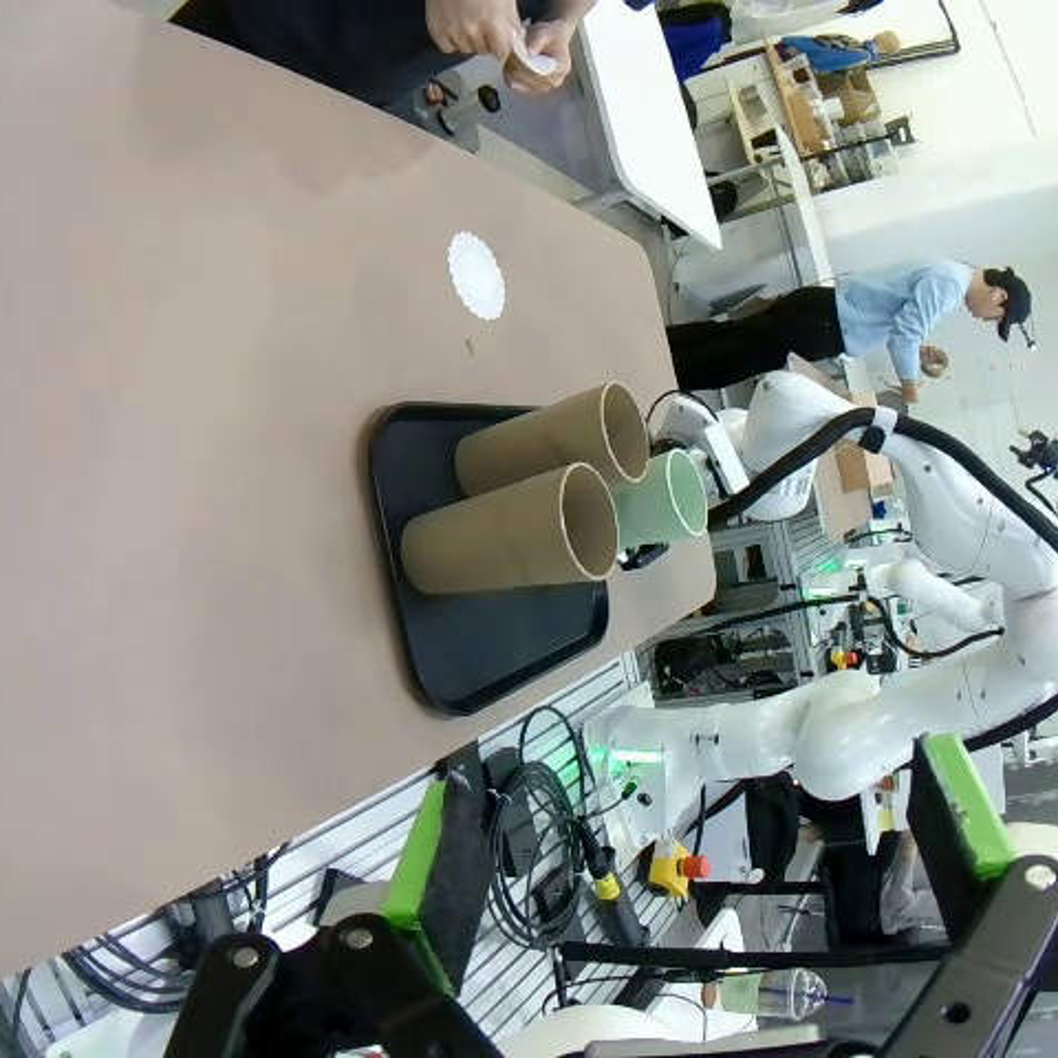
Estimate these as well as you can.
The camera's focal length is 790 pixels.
How wide should I open the fingers to get around the tan cup at 541,530? Tell me briefly.
About 7.1cm.
how long is the thing, the tan cup at 541,530
Tell me briefly.
17.3cm, roughly.
Next: the black tray or the tan cup at 541,530, which is closer to the camera? Answer in a sentence.
I'd say the tan cup.
